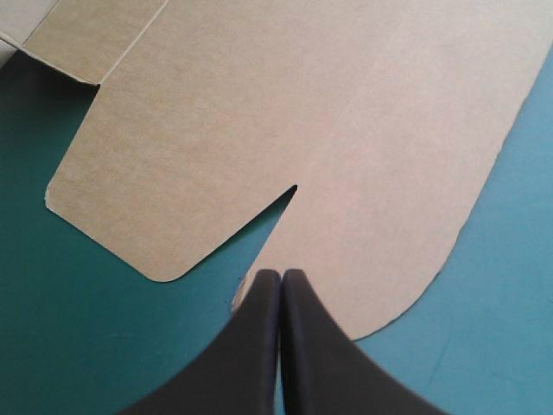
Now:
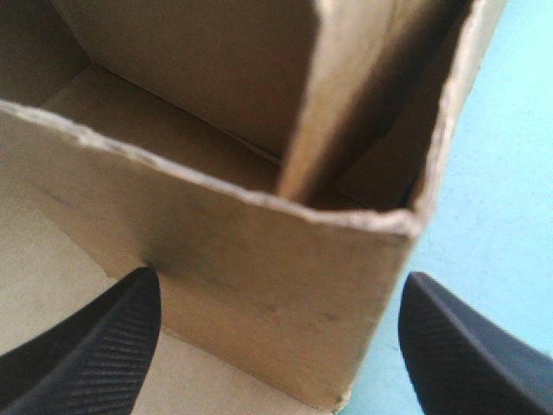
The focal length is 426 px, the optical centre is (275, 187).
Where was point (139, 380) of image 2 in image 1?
on the gripper
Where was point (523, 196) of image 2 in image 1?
out of view
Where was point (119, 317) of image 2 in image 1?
on the gripper
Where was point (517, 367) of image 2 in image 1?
on the gripper
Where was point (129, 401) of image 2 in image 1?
on the gripper
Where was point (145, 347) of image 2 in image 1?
on the gripper
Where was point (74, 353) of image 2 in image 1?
on the gripper
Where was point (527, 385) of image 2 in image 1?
on the gripper
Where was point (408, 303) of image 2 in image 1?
on the gripper
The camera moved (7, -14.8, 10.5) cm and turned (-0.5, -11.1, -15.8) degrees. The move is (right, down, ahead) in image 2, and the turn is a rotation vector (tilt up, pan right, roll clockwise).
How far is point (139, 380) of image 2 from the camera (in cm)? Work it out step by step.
Same point in image 1: it moves with the camera, so can't triangulate
Depth ≈ 10.8 cm
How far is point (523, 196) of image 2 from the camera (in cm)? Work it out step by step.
Same point in image 1: out of view, so can't triangulate
Depth ≈ 26.1 cm
